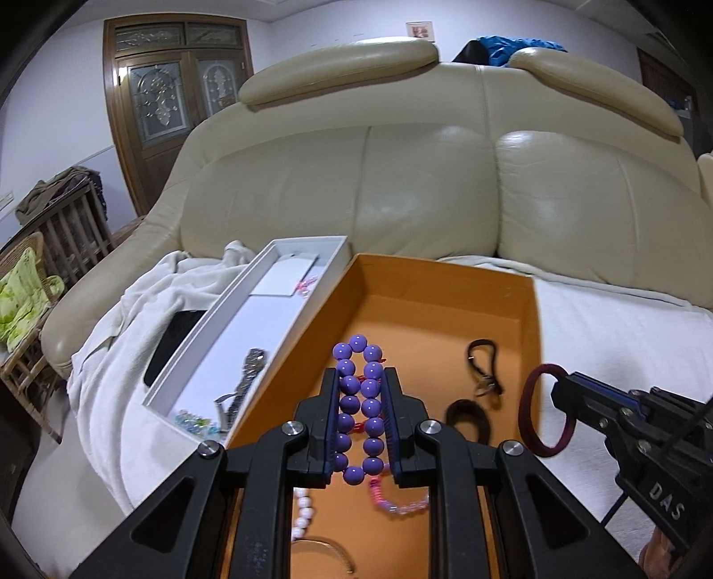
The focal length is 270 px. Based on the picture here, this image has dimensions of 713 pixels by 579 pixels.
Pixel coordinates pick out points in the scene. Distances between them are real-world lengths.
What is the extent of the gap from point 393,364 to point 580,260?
1.117ft

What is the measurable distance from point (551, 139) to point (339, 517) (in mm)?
598

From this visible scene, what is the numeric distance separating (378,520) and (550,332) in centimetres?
26.3

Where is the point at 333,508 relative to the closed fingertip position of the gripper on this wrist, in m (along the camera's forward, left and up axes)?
(0.034, 0.017, -0.118)

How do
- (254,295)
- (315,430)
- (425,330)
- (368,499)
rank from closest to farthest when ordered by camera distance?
(315,430) → (368,499) → (425,330) → (254,295)

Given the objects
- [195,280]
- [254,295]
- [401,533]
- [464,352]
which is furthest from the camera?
[195,280]

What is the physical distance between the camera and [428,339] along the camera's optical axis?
27.5 centimetres

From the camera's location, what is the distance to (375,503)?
16.4 cm

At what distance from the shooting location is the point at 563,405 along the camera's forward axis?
0.11m

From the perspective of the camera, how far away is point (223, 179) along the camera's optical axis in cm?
52.2

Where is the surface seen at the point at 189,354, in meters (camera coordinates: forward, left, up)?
(0.280, 0.199, -0.058)

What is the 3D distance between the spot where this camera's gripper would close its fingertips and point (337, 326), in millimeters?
155

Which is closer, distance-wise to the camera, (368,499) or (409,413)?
(409,413)

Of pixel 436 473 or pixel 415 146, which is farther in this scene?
pixel 415 146

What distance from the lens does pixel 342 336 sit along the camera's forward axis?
0.30 meters

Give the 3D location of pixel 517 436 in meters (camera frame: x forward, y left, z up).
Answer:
(0.177, -0.131, -0.106)

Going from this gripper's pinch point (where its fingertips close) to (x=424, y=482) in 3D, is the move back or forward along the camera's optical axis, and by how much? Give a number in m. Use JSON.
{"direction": "back", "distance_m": 0.064}

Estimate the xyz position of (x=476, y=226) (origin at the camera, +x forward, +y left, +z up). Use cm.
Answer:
(38.8, -18.8, 12.5)

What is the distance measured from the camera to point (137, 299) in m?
0.43

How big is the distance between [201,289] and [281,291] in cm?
14.8

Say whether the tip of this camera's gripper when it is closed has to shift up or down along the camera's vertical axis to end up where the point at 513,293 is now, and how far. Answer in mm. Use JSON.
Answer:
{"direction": "up", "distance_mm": 48}

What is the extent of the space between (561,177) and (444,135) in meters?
0.22

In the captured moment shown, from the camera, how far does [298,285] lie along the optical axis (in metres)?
0.38

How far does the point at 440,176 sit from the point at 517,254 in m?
0.18

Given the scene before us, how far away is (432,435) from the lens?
74mm

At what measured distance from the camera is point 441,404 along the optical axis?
219mm

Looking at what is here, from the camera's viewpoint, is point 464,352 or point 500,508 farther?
point 464,352
